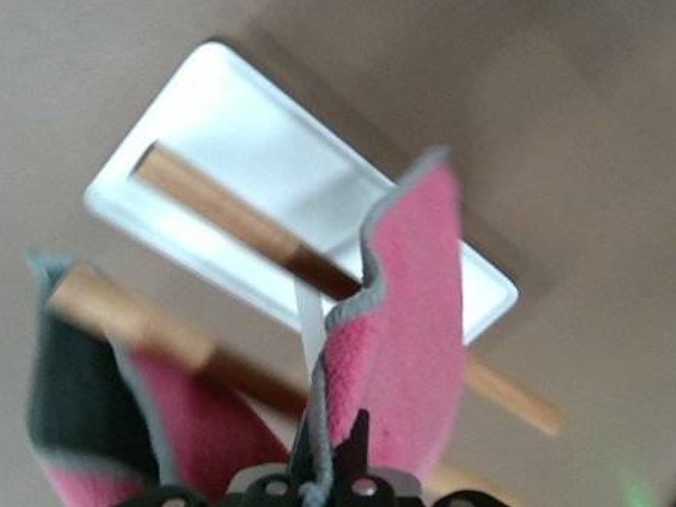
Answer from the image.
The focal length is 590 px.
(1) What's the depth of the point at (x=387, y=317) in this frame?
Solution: 0.180m.
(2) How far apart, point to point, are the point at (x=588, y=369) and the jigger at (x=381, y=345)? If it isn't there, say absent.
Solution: absent
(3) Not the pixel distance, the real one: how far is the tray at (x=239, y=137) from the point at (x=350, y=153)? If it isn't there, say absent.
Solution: 0.058m.
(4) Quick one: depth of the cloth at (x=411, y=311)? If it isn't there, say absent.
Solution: 0.198m.
